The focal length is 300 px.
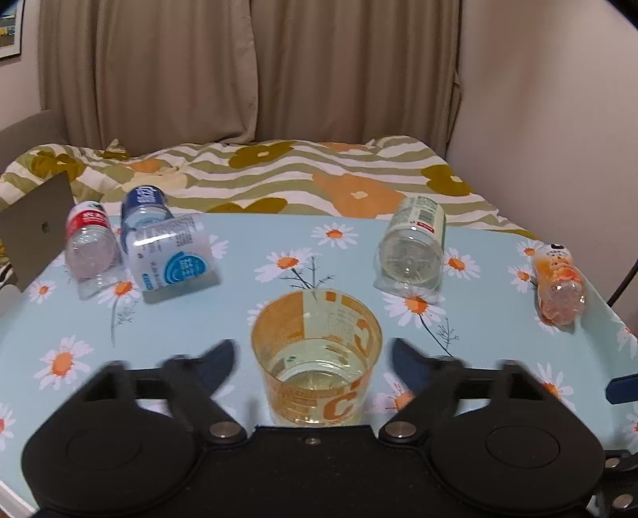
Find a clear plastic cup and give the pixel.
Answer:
(316, 359)

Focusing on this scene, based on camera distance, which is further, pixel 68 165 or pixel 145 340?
pixel 68 165

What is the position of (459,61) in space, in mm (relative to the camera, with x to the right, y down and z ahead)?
(665, -973, 959)

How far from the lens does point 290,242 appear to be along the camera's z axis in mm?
322

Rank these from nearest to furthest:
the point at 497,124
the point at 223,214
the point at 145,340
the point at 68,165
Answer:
the point at 145,340 < the point at 223,214 < the point at 68,165 < the point at 497,124

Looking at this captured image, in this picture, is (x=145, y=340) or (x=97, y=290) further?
(x=97, y=290)

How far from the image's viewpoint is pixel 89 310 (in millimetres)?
225

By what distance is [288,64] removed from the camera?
107.0cm

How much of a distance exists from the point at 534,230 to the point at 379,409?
0.93m

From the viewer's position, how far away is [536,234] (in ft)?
2.48

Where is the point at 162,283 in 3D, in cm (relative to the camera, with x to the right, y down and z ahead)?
(-13.0, 0.6, 23.6)

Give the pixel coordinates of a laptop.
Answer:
[35,235]

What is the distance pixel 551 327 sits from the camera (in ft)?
0.77

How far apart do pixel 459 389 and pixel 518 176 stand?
3.468 feet

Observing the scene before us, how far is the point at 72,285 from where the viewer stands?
247 mm

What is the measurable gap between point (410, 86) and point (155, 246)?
4.666 ft

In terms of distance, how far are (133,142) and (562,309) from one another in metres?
1.73

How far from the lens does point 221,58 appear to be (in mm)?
968

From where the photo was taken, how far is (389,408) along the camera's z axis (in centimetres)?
18.0
